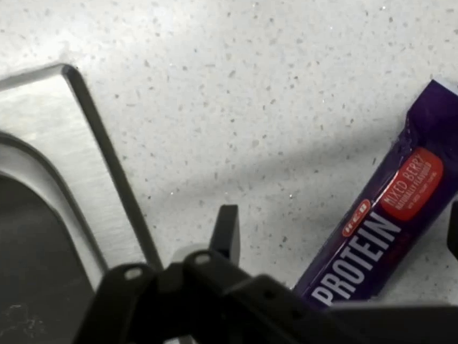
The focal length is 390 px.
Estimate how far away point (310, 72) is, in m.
0.195
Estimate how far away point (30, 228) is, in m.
0.372
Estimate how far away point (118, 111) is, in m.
0.208
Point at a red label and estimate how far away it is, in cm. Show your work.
Location: (408, 192)
Endpoints: (392, 215), (434, 154)
Size in the image = sqrt((434 - 392)**2 + (215 - 154)**2) = 74 px
True size ~ 3.5 cm
Distance from the camera = focal length * true size / size in the image = 390 * 3.5 / 74 = 18.4 cm
